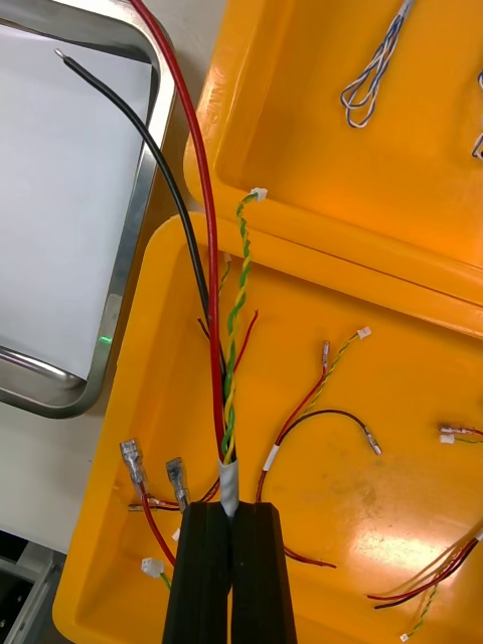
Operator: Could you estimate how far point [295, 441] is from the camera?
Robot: 28.8 cm
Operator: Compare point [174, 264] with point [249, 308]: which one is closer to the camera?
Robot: point [174, 264]
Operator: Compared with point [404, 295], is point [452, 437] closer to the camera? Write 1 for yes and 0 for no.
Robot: 0
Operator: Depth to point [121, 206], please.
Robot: 26.1 cm
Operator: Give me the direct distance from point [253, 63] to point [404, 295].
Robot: 13.2 cm
